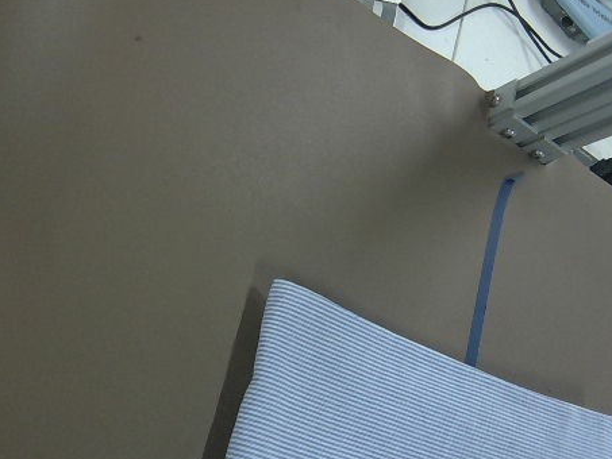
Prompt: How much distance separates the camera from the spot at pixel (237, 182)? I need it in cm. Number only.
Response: 35.7

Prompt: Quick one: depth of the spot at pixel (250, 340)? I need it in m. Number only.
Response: 0.339

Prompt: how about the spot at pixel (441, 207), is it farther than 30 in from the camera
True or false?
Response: false

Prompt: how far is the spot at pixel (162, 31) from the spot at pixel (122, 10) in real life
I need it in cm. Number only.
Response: 2.4

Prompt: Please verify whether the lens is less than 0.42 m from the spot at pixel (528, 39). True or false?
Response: false

